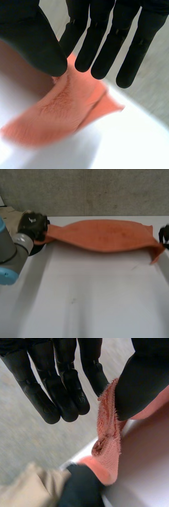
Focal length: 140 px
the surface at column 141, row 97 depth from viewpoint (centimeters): 55
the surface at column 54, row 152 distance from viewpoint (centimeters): 22
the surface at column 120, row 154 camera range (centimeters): 29
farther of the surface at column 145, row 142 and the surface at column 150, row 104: surface at column 150, row 104
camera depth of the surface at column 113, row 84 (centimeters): 59
